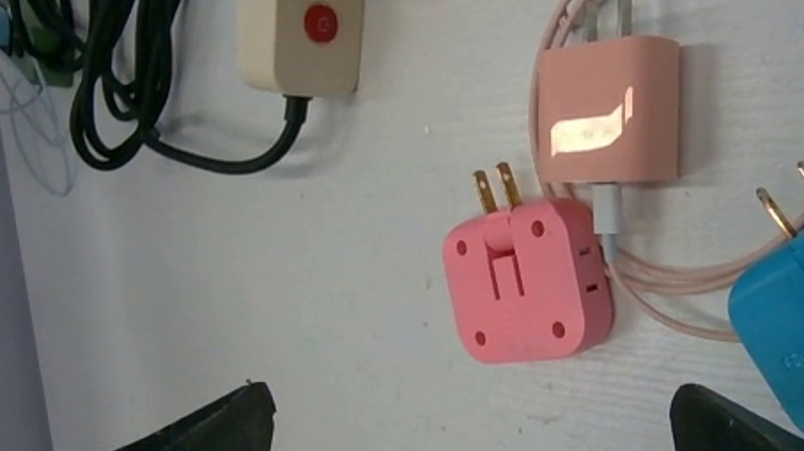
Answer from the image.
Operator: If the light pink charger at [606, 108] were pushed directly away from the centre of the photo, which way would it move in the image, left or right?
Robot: right
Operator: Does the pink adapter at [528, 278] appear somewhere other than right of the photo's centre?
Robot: no
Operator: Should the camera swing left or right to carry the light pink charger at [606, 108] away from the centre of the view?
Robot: left
